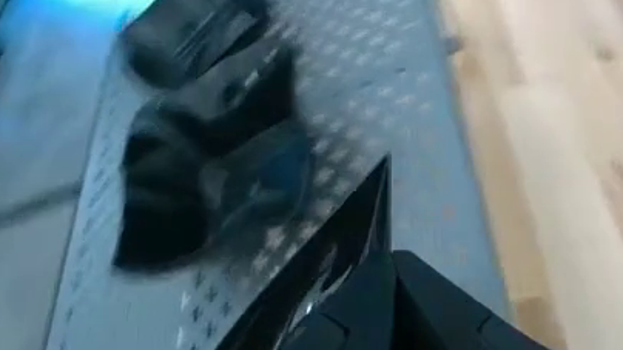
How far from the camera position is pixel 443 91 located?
20.0 cm

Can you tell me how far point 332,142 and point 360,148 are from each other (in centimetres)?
1.5

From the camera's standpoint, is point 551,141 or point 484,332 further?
point 551,141

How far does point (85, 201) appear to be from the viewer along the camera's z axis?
294mm

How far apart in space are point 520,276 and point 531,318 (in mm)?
25

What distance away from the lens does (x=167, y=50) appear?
29.0cm

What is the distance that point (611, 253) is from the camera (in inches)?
10.30

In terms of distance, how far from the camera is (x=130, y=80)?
1.016 feet

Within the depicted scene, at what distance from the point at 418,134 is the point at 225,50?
12.7 cm

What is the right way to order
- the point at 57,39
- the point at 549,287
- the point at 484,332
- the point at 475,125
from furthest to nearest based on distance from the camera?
the point at 57,39, the point at 475,125, the point at 549,287, the point at 484,332

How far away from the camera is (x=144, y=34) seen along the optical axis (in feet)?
0.99

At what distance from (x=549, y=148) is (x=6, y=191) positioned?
264.2cm

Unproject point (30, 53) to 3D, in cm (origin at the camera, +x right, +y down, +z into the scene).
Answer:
(-164.5, -71.3, 305.9)

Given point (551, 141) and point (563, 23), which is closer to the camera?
point (551, 141)

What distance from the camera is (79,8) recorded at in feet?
9.88

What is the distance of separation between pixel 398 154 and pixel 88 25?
304.9 centimetres

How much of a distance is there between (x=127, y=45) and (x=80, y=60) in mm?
2668

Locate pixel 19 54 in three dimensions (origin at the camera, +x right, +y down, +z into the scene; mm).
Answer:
(-1748, -720, 3135)

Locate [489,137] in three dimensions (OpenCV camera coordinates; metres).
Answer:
(0.121, -0.025, 0.332)

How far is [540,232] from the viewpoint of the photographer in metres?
0.29

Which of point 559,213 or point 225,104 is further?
point 559,213

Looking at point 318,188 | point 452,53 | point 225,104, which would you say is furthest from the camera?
point 452,53

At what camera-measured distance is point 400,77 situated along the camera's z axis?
21.6 centimetres
